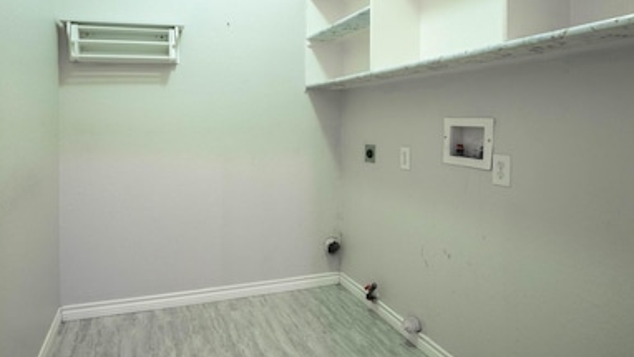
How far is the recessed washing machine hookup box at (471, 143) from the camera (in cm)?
155.6
